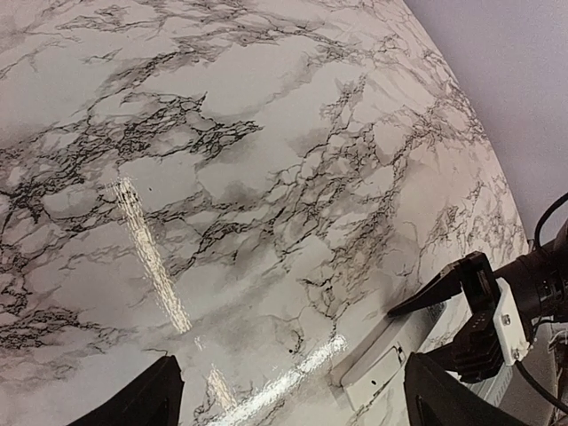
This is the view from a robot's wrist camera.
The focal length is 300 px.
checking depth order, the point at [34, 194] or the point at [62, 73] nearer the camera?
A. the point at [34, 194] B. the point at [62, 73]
A
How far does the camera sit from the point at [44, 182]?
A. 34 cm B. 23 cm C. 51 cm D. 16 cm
D
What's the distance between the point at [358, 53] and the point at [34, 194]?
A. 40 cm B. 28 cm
A
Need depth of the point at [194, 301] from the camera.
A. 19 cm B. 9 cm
A
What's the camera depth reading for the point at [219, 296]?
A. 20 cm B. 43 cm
A
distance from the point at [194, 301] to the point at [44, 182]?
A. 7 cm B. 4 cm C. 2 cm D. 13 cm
D
